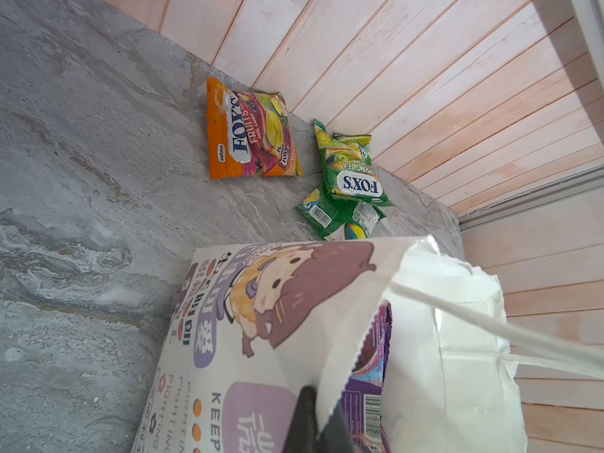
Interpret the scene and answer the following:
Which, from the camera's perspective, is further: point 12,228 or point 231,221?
point 231,221

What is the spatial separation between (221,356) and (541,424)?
2.740ft

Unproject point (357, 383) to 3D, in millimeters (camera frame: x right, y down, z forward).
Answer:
(48, 127, 243)

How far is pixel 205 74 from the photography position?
432 mm

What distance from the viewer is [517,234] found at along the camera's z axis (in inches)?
29.24

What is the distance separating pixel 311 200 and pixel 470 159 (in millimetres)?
407

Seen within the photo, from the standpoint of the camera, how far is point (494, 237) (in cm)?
78.6

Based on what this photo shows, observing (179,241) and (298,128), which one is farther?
(298,128)

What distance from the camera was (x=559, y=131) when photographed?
21.51 inches

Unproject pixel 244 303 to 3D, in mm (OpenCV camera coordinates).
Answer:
(-27, 35, 140)

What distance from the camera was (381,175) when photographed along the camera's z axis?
639 millimetres

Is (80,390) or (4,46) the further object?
(4,46)

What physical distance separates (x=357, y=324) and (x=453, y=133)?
23.09 inches

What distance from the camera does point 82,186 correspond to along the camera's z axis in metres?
0.303

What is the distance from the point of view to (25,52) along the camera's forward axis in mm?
309

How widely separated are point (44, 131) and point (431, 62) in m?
0.489

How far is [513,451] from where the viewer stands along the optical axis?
19.8 centimetres
